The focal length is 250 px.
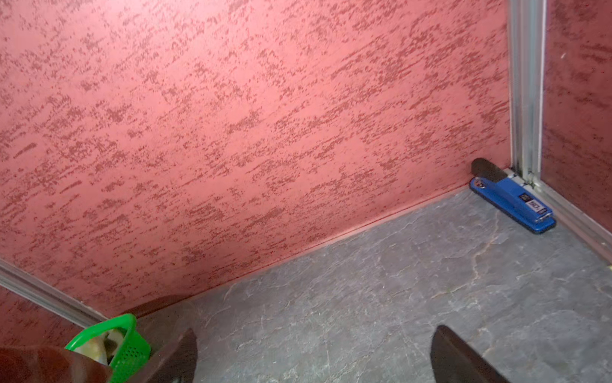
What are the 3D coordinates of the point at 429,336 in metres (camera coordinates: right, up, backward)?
(0.185, -0.203, -0.370)

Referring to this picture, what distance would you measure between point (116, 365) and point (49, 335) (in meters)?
0.335

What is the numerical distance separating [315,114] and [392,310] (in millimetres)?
345

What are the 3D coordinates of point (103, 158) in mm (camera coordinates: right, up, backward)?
(-385, 58, -491)

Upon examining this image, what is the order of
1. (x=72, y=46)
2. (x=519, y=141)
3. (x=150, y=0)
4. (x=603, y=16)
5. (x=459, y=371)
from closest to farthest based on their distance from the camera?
(x=459, y=371)
(x=603, y=16)
(x=150, y=0)
(x=72, y=46)
(x=519, y=141)

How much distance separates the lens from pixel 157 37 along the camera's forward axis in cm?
38.4

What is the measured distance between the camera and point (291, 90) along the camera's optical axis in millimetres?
433

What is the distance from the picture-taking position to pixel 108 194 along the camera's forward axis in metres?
0.539

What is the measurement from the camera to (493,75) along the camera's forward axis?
0.433 m

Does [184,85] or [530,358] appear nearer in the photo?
[530,358]

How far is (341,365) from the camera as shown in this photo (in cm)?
40.1

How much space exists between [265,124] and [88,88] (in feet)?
0.943

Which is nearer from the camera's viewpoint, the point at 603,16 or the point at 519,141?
the point at 603,16

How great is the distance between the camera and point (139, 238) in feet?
2.009

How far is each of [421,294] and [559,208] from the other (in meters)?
0.296

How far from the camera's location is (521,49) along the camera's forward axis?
0.394m

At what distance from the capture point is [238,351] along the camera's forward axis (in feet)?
1.687

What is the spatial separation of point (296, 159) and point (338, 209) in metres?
0.152

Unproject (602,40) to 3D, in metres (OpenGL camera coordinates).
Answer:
(0.355, 0.168, -0.298)

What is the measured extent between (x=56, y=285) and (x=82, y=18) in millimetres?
693

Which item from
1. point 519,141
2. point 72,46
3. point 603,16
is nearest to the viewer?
point 603,16

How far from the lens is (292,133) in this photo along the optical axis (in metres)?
0.475

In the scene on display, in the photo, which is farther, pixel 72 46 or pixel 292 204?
pixel 292 204
